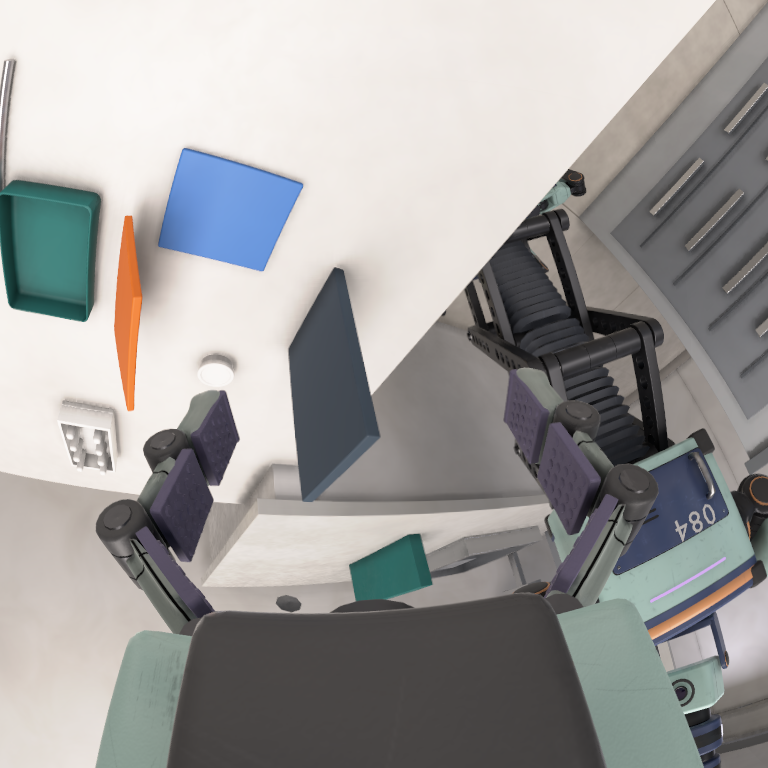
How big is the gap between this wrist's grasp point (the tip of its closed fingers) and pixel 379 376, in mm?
571

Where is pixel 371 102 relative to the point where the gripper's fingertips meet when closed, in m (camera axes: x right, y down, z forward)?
(-0.007, -0.292, 0.185)

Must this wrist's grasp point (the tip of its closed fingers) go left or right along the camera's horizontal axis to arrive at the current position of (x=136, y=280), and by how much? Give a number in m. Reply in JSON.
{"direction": "left", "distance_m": 0.209}

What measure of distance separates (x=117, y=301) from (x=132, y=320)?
0.132m

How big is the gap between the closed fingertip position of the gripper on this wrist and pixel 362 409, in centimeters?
22.9

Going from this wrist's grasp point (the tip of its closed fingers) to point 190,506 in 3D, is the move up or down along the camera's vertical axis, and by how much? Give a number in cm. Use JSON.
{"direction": "down", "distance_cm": 2.6}

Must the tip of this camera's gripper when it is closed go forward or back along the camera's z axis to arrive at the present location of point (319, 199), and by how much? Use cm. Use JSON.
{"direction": "forward", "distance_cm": 26.8}

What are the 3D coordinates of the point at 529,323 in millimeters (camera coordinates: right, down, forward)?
(304, -127, 775)

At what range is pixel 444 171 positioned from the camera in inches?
15.99

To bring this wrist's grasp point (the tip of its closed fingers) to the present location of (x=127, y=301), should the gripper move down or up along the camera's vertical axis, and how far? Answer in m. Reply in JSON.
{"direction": "up", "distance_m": 0.085}

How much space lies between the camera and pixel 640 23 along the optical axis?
9.57 inches

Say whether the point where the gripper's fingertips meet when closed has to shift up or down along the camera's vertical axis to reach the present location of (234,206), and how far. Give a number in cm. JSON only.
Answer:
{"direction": "up", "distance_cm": 20.5}

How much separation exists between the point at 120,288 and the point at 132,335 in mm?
90

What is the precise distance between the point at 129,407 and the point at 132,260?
178 millimetres

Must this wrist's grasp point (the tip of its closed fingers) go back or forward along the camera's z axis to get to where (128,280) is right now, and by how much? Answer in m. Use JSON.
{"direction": "forward", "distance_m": 0.153}

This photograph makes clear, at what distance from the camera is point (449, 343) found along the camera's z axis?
5.506 ft

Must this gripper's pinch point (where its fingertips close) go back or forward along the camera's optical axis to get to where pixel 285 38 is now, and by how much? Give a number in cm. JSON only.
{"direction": "forward", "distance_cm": 11.2}

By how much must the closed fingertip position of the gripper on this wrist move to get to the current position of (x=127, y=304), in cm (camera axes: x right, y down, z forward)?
(-23.2, -8.2, 16.4)

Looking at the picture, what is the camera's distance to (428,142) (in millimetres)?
373

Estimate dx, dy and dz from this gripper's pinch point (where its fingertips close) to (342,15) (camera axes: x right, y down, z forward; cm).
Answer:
(-3.3, -34.4, 10.3)
